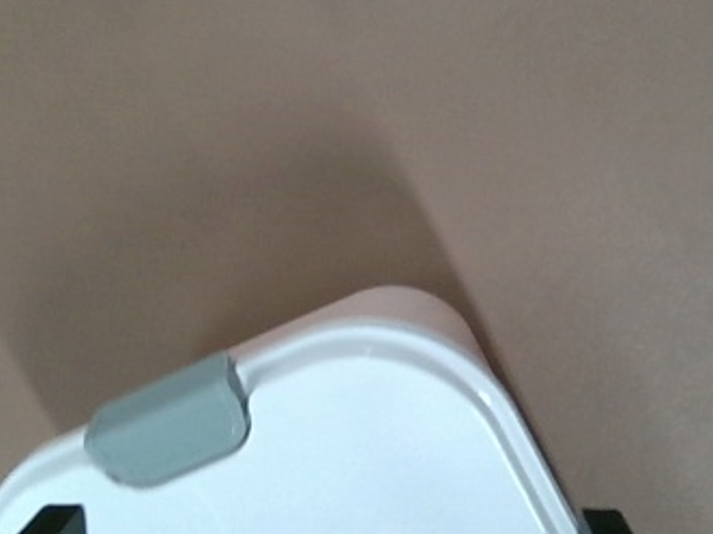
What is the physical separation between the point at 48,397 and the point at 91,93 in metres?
0.184

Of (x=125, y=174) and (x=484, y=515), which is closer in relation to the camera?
(x=484, y=515)

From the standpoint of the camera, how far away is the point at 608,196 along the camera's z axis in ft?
1.392

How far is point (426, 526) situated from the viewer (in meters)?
0.311

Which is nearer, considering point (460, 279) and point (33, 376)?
point (460, 279)

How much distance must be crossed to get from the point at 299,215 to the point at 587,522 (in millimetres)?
322

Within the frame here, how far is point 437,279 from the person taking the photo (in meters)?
0.449

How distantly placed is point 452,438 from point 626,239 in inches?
7.24

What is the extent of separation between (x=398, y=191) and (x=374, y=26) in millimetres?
86

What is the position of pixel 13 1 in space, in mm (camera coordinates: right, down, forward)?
(-180, -140, 437)

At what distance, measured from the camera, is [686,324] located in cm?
43.7

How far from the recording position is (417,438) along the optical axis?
30.2 cm

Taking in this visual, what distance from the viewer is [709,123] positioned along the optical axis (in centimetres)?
40.7

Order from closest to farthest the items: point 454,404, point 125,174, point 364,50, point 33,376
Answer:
1. point 454,404
2. point 364,50
3. point 125,174
4. point 33,376

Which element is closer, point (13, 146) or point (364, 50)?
point (364, 50)

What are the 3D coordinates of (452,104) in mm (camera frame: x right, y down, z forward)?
(49, -84, 422)

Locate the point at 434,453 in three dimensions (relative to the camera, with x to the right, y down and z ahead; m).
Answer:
(0.028, 0.067, 0.303)

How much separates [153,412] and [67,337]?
0.200m

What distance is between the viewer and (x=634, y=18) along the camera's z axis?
15.69 inches

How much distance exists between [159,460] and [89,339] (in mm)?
193

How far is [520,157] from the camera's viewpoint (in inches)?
16.72

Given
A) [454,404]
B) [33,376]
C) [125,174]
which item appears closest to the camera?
[454,404]

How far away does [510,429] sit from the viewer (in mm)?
303
